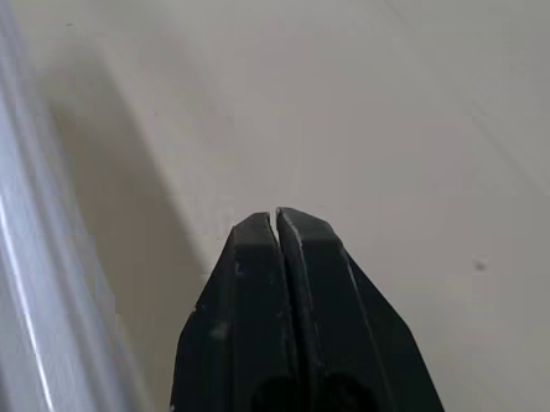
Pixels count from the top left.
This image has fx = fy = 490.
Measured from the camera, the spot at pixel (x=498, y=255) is 20 centimetres away.
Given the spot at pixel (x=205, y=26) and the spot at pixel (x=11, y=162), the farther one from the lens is the spot at pixel (x=205, y=26).
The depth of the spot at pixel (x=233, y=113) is 21 centimetres.
